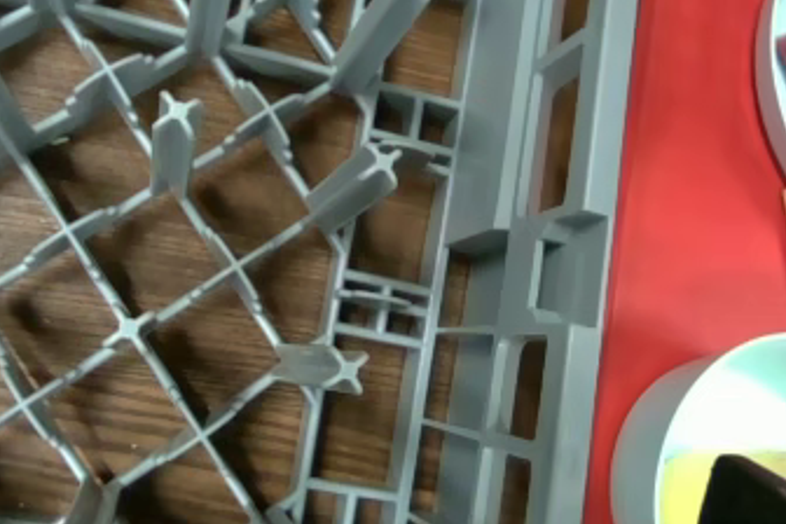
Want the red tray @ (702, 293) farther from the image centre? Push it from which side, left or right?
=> Left
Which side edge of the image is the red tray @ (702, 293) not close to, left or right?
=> Left
